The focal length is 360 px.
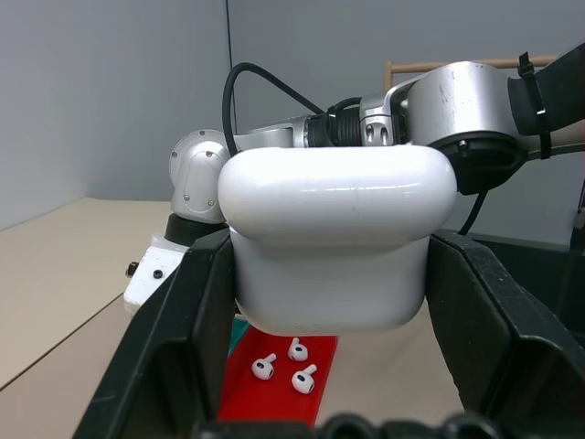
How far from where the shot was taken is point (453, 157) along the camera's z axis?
226mm

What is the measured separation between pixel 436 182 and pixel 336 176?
0.020 metres

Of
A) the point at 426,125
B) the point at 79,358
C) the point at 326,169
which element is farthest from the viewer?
the point at 79,358

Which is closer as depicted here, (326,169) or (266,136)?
(326,169)

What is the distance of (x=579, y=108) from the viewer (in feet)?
0.702

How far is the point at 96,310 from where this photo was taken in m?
0.396

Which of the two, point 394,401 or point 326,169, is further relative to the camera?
point 394,401

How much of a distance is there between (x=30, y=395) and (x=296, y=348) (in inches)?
8.49

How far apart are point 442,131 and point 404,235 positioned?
17.5cm

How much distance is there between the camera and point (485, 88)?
8.75 inches

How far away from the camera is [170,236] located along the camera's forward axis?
0.891 ft

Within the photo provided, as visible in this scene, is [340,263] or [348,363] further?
[348,363]

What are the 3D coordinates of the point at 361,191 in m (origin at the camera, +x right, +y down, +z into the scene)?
(0.014, -0.006, 0.072)

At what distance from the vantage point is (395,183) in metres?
0.072

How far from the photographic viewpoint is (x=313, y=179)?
0.238 feet

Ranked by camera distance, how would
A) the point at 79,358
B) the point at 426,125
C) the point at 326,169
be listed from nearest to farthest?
the point at 326,169 → the point at 426,125 → the point at 79,358

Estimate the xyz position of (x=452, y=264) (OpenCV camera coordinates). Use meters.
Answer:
(0.036, 0.010, 0.080)

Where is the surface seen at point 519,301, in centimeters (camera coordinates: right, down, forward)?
(4.0, 1.4, 6.3)

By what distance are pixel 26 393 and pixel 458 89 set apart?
0.392 metres

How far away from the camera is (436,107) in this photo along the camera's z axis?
22.8 cm

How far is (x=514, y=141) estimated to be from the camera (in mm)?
226

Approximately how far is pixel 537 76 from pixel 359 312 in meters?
0.227

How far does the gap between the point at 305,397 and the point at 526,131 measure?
9.50 inches
